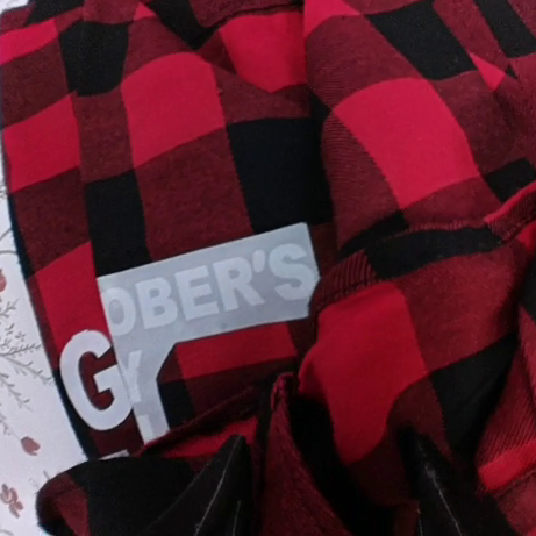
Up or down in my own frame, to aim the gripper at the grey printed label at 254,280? up
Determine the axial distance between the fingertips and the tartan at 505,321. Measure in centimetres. 1.1 centimetres
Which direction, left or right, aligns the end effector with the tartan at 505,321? right
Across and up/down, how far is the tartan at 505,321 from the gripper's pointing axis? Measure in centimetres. right: 4.3 centimetres, then up: 3.3 centimetres
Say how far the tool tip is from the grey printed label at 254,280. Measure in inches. 2.1 inches
